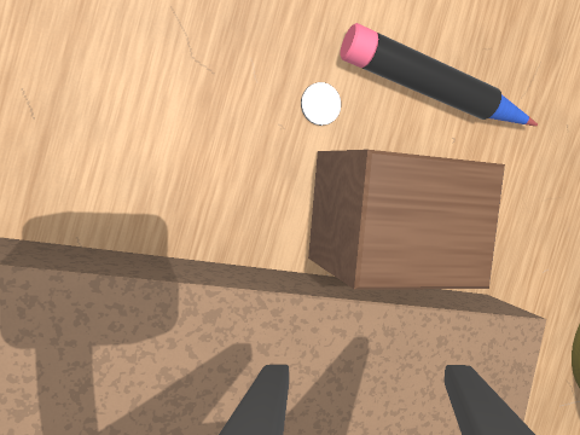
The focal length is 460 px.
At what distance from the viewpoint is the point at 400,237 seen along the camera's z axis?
16.2 centimetres

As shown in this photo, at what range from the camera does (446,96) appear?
0.679ft

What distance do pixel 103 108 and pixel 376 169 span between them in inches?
4.25

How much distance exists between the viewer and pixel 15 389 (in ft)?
0.48

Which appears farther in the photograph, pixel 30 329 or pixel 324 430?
pixel 324 430

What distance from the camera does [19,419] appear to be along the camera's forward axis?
14.8 cm

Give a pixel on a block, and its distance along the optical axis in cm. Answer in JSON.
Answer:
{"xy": [405, 219], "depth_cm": 16.1}

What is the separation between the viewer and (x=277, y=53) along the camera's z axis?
0.645 ft

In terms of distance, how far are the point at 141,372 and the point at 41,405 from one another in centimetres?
3.0

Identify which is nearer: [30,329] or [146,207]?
[30,329]

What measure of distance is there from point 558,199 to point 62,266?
246 millimetres

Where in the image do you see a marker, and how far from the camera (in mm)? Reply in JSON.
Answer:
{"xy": [428, 76], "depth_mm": 200}

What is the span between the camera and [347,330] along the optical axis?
175 millimetres

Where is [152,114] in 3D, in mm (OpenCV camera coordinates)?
(-55, -41, 187)

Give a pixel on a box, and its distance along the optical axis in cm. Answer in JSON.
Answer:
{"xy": [199, 346], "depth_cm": 16.0}

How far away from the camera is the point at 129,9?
18.0 centimetres

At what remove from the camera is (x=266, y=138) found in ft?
0.66

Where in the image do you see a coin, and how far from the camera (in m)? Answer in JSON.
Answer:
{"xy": [320, 104], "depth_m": 0.203}

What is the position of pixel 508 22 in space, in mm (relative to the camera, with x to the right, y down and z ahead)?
(111, -99, 226)

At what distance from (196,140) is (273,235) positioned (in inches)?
2.07
